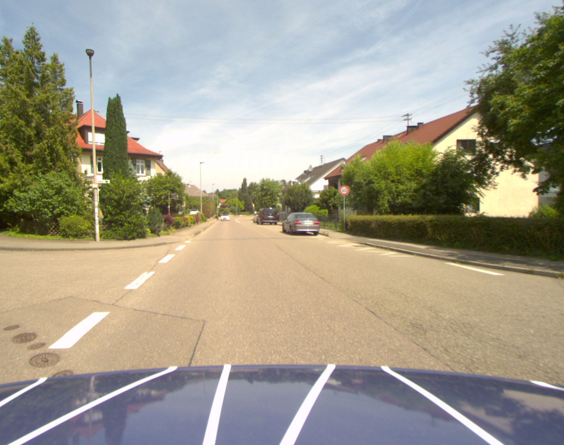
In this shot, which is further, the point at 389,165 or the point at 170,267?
the point at 389,165

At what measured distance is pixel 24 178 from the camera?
43.5ft

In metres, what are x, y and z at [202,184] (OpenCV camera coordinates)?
(-11.51, -5.44, 41.95)

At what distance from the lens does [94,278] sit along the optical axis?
7.27 meters

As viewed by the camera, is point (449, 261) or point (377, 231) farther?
point (377, 231)

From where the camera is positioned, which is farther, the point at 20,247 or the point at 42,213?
the point at 42,213

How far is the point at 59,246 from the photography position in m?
11.7

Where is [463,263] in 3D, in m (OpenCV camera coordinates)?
(4.95, 1.15, 9.80)

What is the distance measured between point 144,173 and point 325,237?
2340 cm

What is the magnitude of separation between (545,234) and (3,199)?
71.4ft

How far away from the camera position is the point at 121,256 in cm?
1085

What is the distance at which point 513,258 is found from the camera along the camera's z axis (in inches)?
411

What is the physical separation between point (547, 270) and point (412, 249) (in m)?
4.22

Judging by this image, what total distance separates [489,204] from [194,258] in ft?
99.5

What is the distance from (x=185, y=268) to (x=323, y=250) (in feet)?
20.2

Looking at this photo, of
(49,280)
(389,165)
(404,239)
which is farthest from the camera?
(389,165)

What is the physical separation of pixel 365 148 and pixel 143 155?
3289cm

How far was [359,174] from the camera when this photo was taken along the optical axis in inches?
1067

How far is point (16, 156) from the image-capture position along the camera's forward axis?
44.4ft

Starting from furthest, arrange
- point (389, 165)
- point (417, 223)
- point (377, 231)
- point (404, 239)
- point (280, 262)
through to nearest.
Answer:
point (389, 165) > point (377, 231) > point (404, 239) > point (417, 223) > point (280, 262)

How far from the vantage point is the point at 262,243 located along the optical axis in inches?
604

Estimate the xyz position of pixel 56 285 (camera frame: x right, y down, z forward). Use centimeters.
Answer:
(-523, 149, 633)

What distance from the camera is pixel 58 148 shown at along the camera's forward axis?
15204mm
